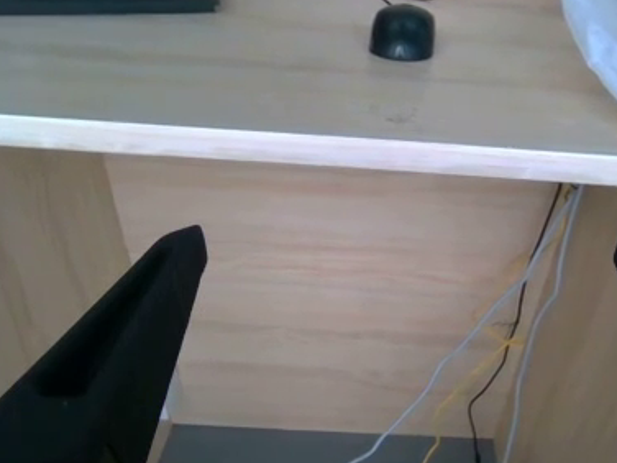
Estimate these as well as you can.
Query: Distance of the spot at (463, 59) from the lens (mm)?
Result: 407
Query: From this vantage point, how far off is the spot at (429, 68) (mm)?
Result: 395
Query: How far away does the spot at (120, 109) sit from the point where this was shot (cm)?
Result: 32.5
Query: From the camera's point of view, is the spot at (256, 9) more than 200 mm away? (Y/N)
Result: Y.
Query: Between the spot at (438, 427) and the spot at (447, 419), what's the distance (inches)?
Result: 1.2
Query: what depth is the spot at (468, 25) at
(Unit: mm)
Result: 483
